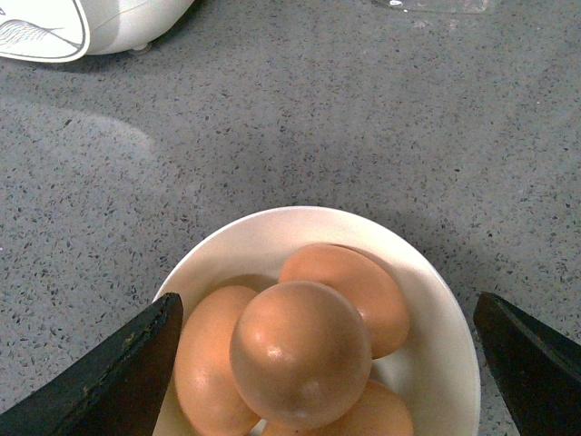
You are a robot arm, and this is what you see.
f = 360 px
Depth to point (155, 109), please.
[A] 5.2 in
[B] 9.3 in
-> [B] 9.3 in
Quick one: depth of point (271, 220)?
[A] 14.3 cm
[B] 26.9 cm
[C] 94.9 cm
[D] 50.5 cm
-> [A] 14.3 cm
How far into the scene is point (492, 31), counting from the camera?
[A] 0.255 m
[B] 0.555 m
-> [A] 0.255 m
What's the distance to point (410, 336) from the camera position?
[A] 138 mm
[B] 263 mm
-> [A] 138 mm
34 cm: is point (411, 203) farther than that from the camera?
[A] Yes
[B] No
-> [B] No
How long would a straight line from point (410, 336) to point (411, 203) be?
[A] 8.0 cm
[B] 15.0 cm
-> [A] 8.0 cm
